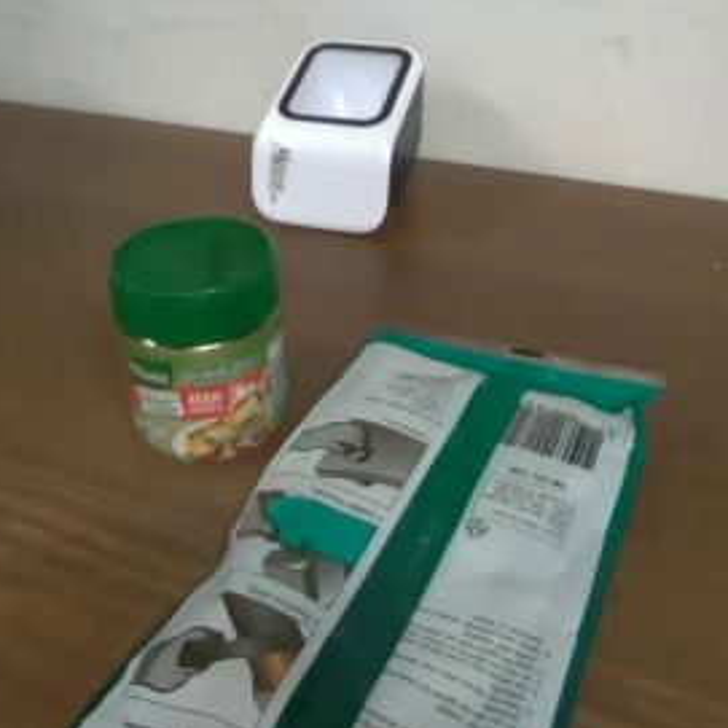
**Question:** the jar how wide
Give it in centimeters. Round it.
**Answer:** About 6 centimeters.

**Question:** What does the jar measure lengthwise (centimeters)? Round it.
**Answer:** About 10 centimeters.

